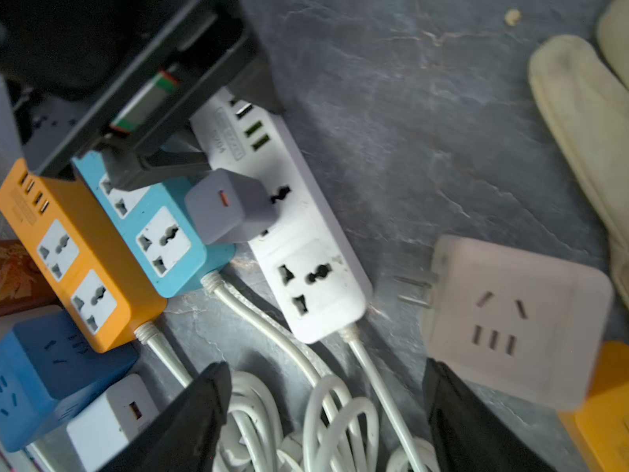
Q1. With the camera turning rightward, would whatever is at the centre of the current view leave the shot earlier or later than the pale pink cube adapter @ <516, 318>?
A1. earlier

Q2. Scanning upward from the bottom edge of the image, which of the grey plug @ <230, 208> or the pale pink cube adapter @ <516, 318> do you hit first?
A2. the pale pink cube adapter

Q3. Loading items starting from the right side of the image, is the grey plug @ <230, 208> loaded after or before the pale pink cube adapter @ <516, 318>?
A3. after

